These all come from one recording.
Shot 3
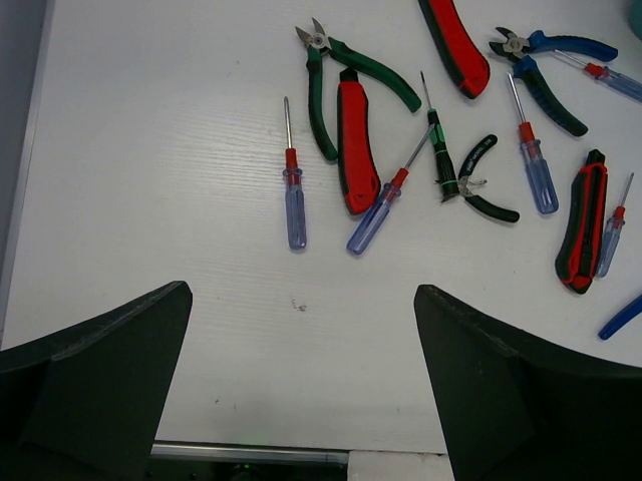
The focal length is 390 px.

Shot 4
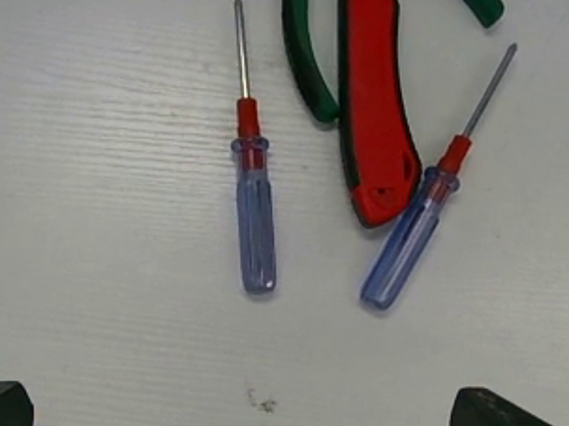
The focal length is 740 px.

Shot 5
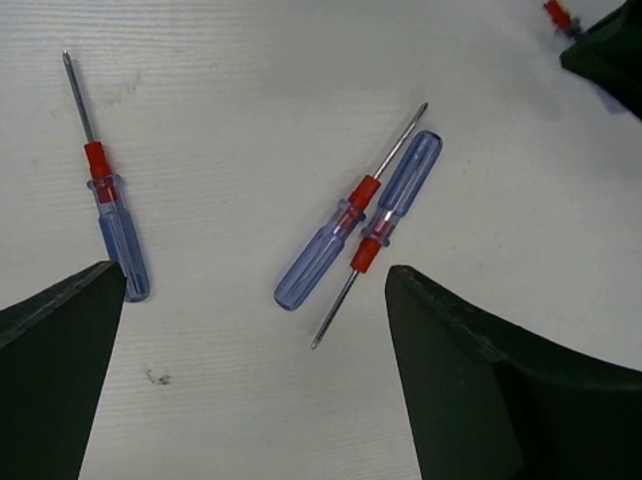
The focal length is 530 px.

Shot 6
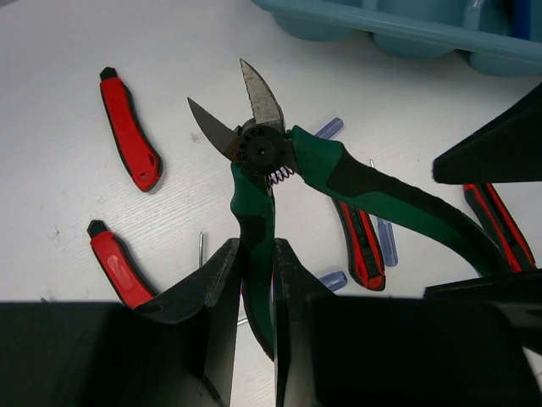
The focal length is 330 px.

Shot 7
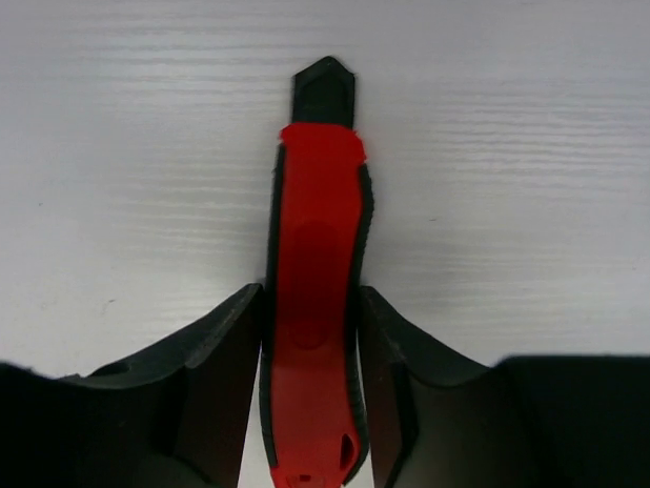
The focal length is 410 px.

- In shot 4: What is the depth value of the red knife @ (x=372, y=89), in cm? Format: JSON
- {"value_cm": 39.4}
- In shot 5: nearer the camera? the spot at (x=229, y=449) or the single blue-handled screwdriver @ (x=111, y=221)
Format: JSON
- {"value": "single blue-handled screwdriver @ (x=111, y=221)"}
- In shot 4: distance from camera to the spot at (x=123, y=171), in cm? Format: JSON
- {"value_cm": 39.3}
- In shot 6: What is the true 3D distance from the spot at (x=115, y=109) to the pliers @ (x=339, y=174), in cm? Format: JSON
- {"value_cm": 34.1}
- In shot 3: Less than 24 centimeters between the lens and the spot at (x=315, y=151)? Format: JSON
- {"value": false}
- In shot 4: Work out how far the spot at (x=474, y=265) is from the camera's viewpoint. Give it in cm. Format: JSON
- {"value_cm": 39.9}
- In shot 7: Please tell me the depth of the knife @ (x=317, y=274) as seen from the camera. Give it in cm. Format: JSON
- {"value_cm": 12.7}
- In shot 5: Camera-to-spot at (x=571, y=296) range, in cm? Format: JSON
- {"value_cm": 40.1}
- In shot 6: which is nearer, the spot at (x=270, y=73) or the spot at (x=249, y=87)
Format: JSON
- {"value": "spot at (x=249, y=87)"}
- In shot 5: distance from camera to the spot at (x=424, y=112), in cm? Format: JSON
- {"value_cm": 35.5}
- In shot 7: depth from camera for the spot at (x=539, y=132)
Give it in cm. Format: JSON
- {"value_cm": 12.9}
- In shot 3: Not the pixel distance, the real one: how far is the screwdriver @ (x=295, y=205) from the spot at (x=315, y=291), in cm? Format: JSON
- {"value_cm": 8.8}
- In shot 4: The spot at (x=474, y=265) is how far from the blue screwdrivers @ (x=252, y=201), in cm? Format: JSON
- {"value_cm": 12.5}
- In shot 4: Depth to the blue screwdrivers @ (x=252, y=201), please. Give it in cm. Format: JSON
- {"value_cm": 38.3}
